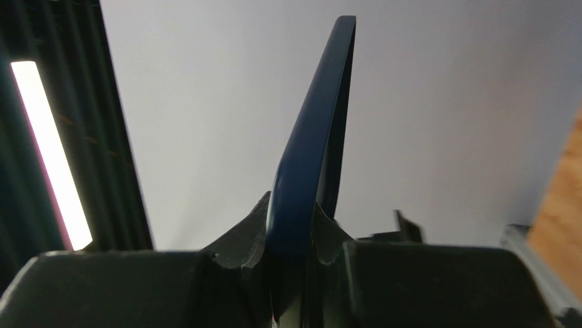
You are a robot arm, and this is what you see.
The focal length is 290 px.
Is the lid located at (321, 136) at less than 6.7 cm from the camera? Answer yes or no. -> No
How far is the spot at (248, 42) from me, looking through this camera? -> Roughly 60.0 cm from the viewpoint.
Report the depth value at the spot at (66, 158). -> The camera is 161.8 cm from the spot at (66, 158).
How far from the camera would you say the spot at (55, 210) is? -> It's 162.0 cm away.
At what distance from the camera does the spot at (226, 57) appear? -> Somewhere near 61.9 cm.
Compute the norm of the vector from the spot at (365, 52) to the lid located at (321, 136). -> ~53.5 cm
